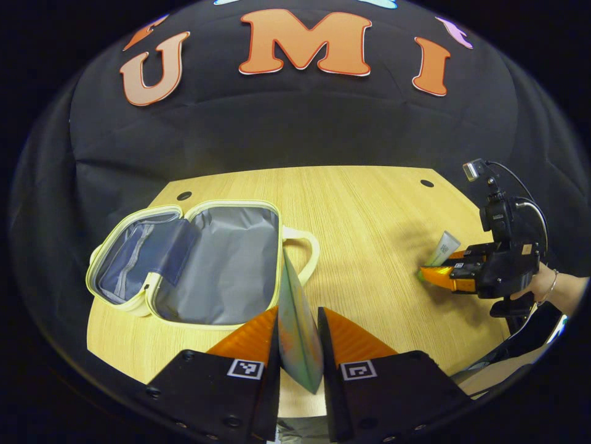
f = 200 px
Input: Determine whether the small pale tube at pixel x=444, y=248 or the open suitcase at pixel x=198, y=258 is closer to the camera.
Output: small pale tube
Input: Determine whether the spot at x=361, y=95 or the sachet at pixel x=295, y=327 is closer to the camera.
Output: sachet at pixel x=295, y=327
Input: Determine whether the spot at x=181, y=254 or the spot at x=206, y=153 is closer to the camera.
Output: spot at x=181, y=254
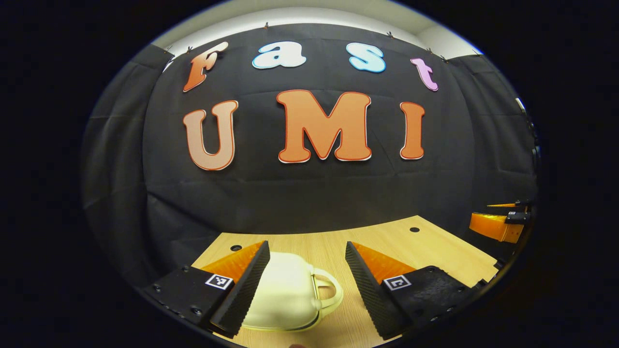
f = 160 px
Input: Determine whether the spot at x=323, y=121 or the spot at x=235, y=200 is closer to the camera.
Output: spot at x=323, y=121
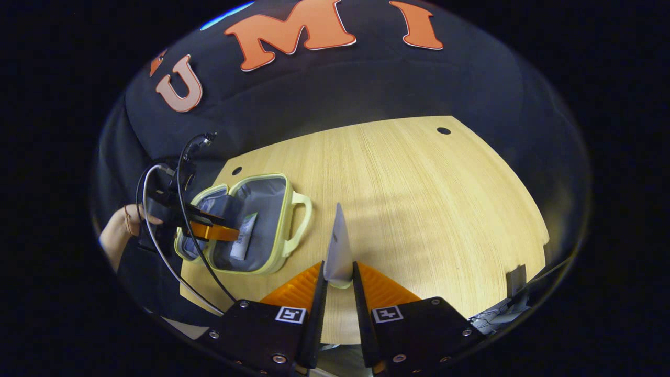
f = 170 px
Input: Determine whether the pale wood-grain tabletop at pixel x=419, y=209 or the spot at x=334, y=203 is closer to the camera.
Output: pale wood-grain tabletop at pixel x=419, y=209
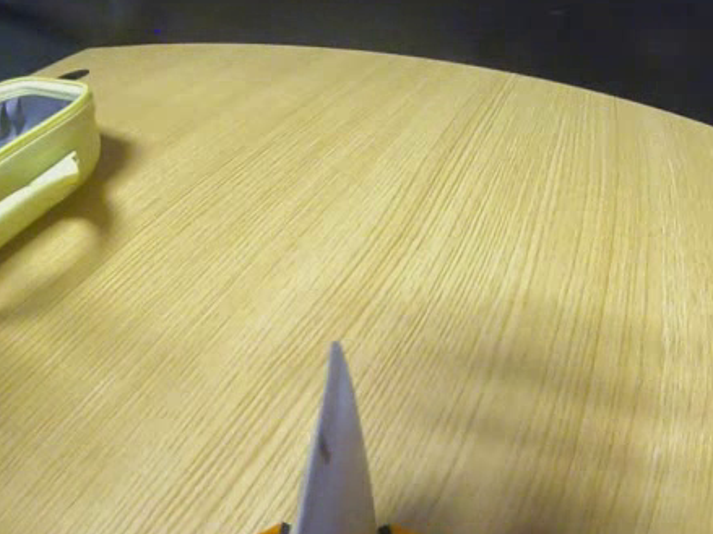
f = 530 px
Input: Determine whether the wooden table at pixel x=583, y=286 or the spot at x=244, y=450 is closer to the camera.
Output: spot at x=244, y=450
